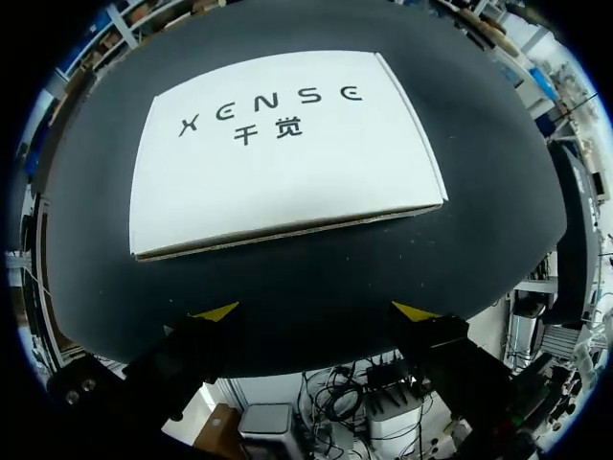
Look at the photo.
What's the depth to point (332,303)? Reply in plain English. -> Point (332,303) lies at roughly 13.1 cm from the camera.
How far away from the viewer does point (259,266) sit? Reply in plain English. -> Along the camera's viewing axis, point (259,266) is 13.2 cm out.
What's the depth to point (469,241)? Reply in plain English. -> From where the picture was taken, point (469,241) is about 14.1 cm away.
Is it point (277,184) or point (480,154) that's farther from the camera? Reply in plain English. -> Of point (277,184) and point (480,154), the one farther from the camera is point (480,154).
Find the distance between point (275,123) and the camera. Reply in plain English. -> The range from the camera to point (275,123) is 9.6 cm.
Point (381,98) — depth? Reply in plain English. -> From where the picture was taken, point (381,98) is about 10.2 cm away.
